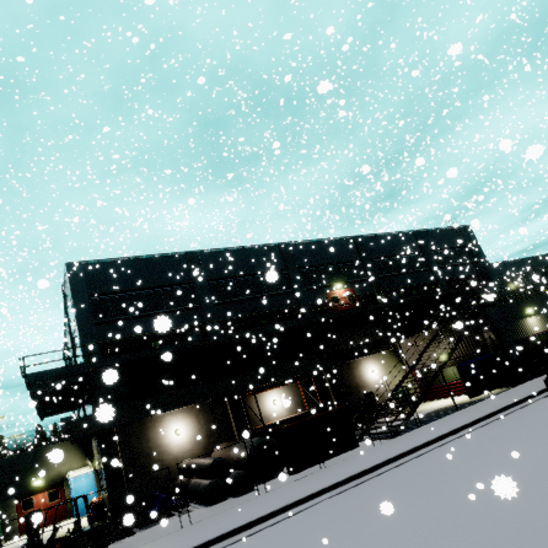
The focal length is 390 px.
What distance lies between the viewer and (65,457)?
83.9 feet

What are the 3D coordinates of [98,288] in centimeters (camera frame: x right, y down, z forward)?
(-1125, 96, 2393)

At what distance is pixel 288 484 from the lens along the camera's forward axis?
611 inches

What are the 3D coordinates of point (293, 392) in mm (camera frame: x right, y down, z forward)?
(1174, 8359, 27272)

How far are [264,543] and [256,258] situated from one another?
72.6ft

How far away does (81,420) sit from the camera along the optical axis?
65.6ft

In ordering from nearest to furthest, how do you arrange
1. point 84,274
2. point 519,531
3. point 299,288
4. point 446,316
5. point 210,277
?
point 519,531
point 84,274
point 210,277
point 299,288
point 446,316

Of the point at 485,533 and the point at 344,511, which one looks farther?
the point at 344,511

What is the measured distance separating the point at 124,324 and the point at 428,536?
20071mm

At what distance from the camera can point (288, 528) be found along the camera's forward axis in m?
11.0

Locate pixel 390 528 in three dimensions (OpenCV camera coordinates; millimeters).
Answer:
(2649, 5971, 9182)

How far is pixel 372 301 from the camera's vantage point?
113ft

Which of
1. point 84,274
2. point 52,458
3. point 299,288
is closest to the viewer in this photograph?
point 52,458

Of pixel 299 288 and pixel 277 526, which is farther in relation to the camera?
pixel 299 288

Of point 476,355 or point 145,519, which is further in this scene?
point 476,355

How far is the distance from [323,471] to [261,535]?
5619 millimetres

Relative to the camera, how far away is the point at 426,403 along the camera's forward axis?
30.9 m

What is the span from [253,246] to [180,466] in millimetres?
16623

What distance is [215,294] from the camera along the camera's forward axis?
27.9 meters

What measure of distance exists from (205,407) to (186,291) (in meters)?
7.92

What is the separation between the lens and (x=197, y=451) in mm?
22577

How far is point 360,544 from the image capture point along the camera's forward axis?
28.6 feet

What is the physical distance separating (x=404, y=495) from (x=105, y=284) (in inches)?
799
